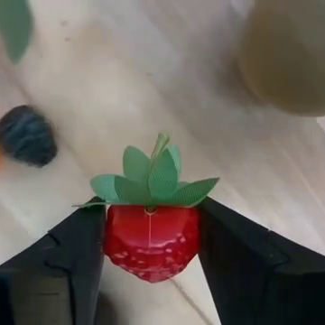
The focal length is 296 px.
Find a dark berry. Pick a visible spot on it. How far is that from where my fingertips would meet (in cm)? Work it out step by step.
Where the fingertips would meet: pixel (156, 211), depth ≈ 10.9 cm
Dark berry: pixel (25, 136), depth ≈ 11.5 cm
Ahead = object depth − fingertip depth = 11.5 − 10.9 = 0.6 cm
Right of the fingertips ≈ -5.1 cm
Down from the fingertips ≈ -2.8 cm
Distance = √(ahead² + right² + down²) = √(0.6² + (-5.1)² + (-2.8)²) = 5.8 cm
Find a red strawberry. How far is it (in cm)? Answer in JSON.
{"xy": [150, 237], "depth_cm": 8.8}
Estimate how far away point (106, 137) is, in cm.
13.0
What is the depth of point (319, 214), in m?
0.13
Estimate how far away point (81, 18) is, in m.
0.12
